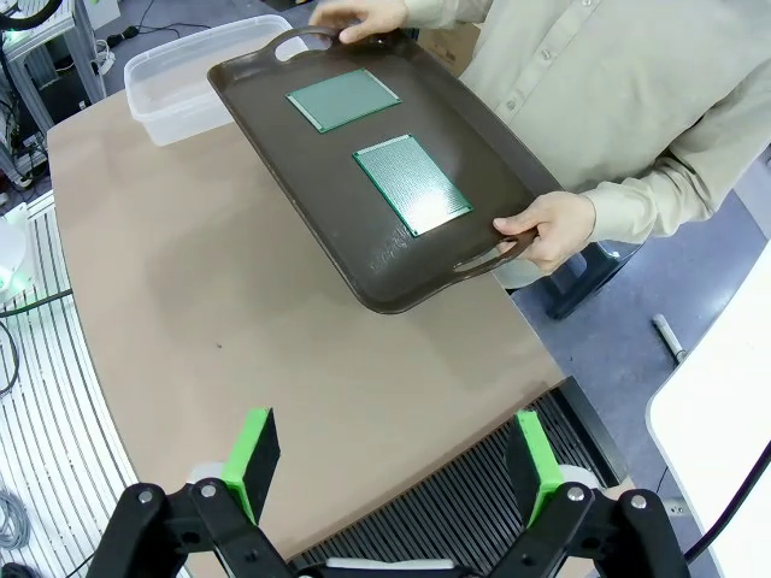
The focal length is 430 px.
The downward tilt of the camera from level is 65 degrees.
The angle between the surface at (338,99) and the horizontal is 4 degrees.
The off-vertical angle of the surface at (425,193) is 86 degrees.
